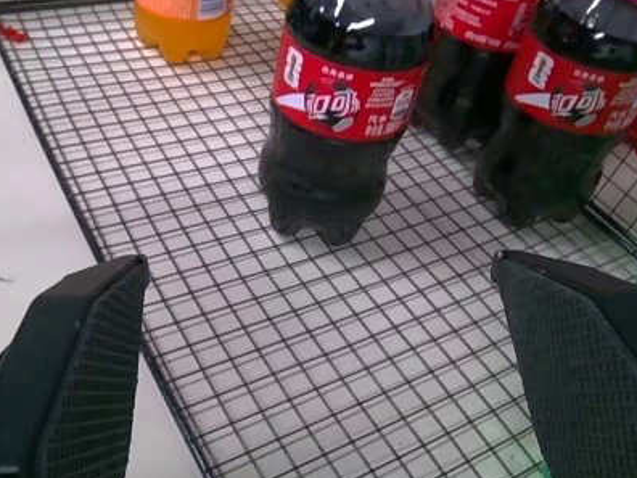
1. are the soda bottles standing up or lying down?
standing up
2. What's the distance between the cola bottle at pixel column 351, row 65 and the surface at column 277, row 284?
Close to 10.3 centimetres.
3. Need the farther of the surface at column 217, row 398 and the surface at column 190, row 179 from the camera.
Looks like the surface at column 190, row 179.
4. Which would the camera see as farther away: the surface at column 277, row 284 or the cola bottle at pixel column 351, row 65?
The surface at column 277, row 284 is the more distant one.
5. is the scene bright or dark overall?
bright
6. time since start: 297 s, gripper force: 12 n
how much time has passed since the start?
297 s
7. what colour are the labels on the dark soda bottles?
the labels are mostly red.
